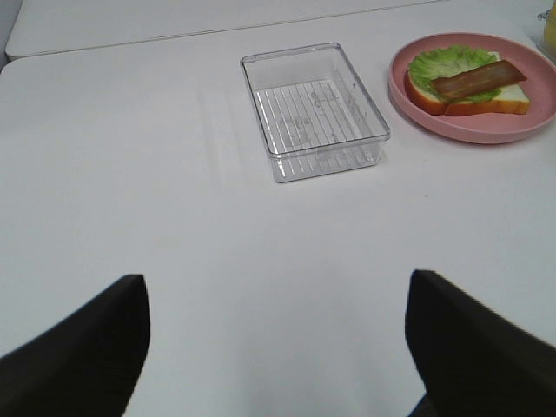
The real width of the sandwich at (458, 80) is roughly 15 centimetres.
